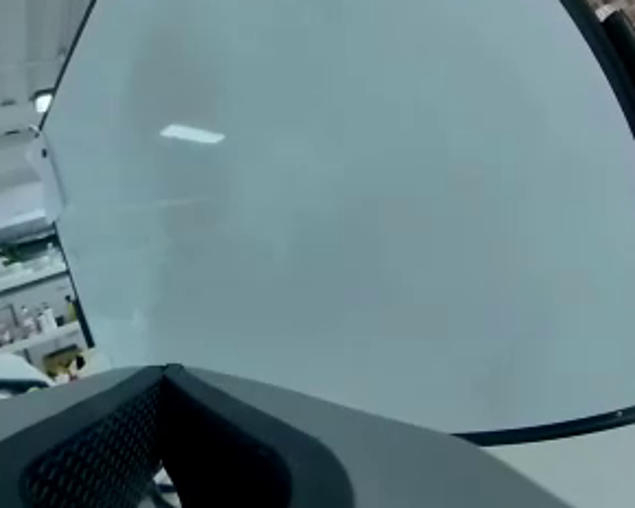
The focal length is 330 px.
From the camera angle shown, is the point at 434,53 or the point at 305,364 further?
the point at 305,364

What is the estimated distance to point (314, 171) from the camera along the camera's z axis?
42.4 cm

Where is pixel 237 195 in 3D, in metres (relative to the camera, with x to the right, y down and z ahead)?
(-0.117, -0.088, 0.493)

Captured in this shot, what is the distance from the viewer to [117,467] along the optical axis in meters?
0.08

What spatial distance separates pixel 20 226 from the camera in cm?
186.5

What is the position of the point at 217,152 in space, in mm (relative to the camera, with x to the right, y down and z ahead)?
(-147, -158, 484)

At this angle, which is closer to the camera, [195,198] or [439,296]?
[439,296]

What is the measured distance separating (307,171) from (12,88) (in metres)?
2.94

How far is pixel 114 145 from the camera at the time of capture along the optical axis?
610 mm

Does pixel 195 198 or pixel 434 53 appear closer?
pixel 434 53

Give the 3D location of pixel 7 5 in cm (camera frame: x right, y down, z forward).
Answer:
(-175.0, -155.1, 103.4)

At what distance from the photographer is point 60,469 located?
0.06 meters

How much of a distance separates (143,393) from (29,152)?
131.4 centimetres

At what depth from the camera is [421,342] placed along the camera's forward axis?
0.43 m

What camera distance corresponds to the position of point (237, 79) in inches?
16.83

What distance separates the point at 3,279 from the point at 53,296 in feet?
1.43

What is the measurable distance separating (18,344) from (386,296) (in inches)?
101.15

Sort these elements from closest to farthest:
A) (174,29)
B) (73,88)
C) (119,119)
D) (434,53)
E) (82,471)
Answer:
(82,471) → (434,53) → (174,29) → (119,119) → (73,88)

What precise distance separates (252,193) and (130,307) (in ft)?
1.74

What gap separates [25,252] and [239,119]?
2.54m

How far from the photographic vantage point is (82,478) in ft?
0.21

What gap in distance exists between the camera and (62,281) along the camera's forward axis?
82.30 inches

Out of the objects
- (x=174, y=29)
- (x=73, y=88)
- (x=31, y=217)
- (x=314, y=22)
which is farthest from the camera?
(x=31, y=217)
